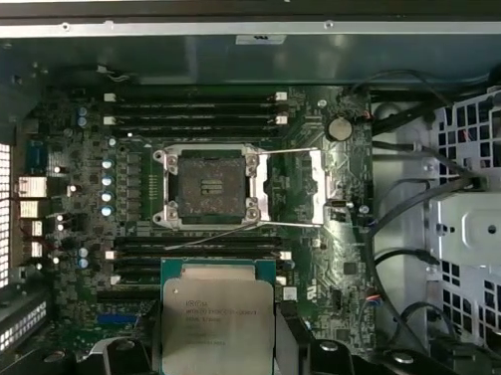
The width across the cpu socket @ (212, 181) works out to 3.4 inches.
